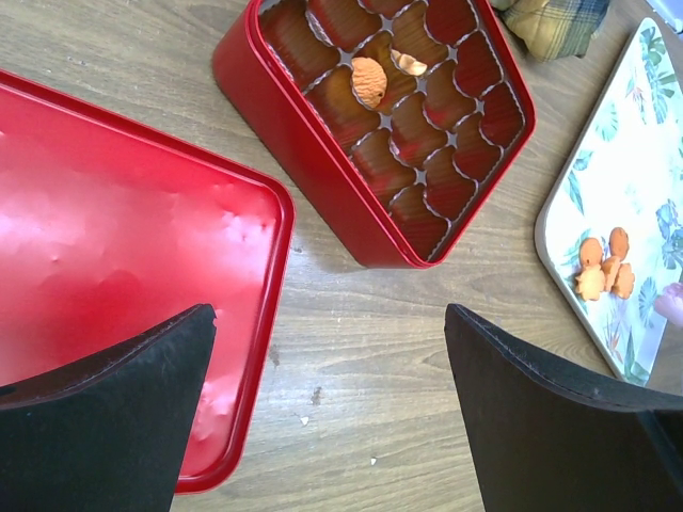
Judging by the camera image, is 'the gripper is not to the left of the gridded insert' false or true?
false
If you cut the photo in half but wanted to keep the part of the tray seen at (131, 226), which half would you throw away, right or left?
right
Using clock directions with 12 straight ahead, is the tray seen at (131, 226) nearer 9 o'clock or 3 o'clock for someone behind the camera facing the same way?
9 o'clock
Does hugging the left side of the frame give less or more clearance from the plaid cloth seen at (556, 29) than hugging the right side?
more
